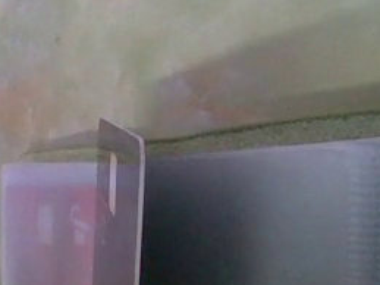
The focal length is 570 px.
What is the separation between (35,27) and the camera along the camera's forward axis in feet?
0.638

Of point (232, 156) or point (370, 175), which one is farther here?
point (232, 156)

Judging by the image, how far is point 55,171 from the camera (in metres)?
0.167

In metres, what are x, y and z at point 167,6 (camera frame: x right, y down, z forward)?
(-0.006, -0.031, 0.138)

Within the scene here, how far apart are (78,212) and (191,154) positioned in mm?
50

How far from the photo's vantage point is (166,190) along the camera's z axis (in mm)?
131

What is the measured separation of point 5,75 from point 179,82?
0.106 m

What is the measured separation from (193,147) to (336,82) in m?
0.037

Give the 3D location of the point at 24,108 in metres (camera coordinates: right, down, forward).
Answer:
(-0.058, -0.012, 0.199)

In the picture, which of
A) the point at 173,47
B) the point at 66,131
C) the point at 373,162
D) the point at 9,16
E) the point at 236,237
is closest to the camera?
the point at 373,162

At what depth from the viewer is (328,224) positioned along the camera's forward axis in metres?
0.096

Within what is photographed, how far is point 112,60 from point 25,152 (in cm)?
6.0

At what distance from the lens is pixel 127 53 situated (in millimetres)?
150

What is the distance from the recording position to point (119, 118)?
0.494ft

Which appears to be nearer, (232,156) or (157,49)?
(232,156)

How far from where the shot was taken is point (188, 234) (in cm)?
12.4

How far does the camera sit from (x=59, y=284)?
0.542ft

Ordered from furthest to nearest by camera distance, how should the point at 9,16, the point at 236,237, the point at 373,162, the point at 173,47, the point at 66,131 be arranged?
1. the point at 9,16
2. the point at 66,131
3. the point at 173,47
4. the point at 236,237
5. the point at 373,162

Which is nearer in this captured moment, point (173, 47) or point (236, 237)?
point (236, 237)

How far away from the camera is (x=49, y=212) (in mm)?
172

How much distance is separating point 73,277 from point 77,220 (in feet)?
0.053

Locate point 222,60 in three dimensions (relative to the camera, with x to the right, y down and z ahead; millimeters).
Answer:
(6, -16, 122)

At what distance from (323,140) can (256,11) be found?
0.101 ft
